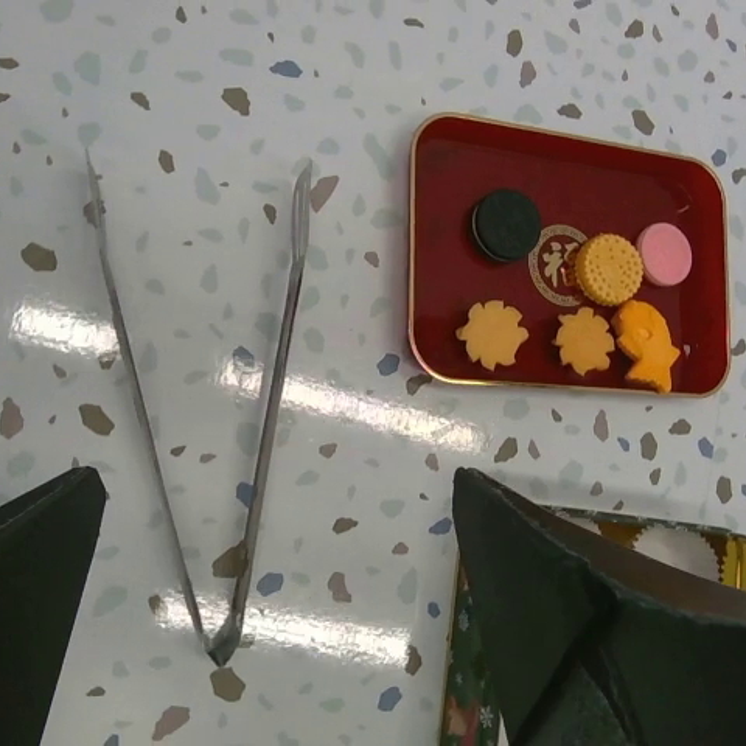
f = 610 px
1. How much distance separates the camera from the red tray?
The camera is 0.416 m from the red tray.
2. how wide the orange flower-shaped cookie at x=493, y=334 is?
Looks like 0.036 m.
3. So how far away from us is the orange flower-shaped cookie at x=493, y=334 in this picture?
Close to 0.369 m.
